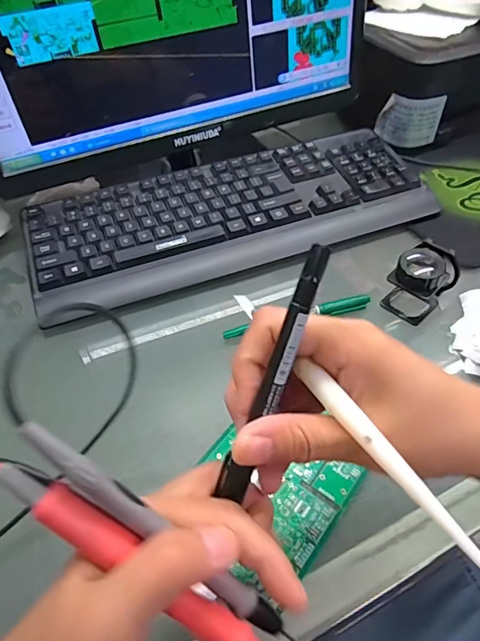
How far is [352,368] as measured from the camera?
0.185 meters

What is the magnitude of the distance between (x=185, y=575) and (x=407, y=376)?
112 mm

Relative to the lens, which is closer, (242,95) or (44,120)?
(242,95)

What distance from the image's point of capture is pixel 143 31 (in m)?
0.425

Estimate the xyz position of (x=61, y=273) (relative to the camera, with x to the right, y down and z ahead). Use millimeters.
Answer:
(-170, -44, 420)

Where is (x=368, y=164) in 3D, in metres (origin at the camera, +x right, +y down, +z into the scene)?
(0.152, -0.183, 0.521)

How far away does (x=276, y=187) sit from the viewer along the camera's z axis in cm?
49.7

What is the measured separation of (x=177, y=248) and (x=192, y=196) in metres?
0.076

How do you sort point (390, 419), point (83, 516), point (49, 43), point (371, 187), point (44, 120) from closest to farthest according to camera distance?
point (83, 516) < point (390, 419) < point (49, 43) < point (371, 187) < point (44, 120)

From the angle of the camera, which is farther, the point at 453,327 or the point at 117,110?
the point at 117,110

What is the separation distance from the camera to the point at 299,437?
0.180 metres

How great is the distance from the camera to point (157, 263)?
0.441m

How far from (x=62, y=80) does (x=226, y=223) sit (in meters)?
0.531

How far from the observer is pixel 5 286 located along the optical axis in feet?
1.705

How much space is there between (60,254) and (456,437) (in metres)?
0.384

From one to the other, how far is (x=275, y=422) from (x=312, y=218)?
33.9cm

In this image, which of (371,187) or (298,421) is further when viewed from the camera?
(371,187)

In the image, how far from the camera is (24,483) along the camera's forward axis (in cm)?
15.6

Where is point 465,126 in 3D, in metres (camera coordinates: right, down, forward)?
(0.323, -0.278, 0.634)

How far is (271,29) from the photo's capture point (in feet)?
1.550

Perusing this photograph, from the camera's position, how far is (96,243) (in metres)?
0.445

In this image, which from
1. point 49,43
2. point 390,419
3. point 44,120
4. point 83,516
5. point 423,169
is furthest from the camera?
point 44,120

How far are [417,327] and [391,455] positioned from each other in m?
0.261
